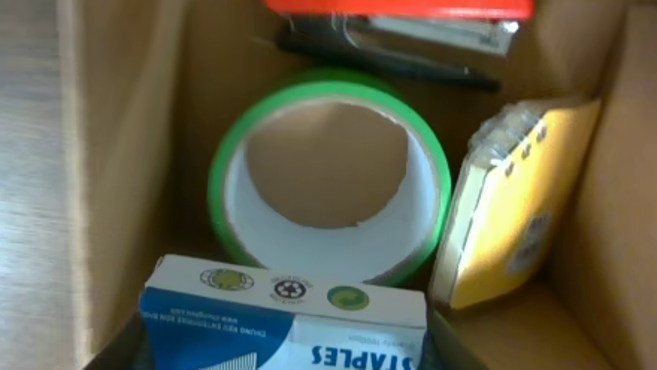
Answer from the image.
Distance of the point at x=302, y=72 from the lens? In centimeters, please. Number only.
19.9
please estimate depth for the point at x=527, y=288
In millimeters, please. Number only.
234
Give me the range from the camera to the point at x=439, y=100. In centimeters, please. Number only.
21.8
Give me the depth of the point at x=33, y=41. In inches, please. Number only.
8.1
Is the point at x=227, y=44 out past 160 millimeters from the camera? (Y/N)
Y.
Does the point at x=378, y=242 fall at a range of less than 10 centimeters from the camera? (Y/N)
N.
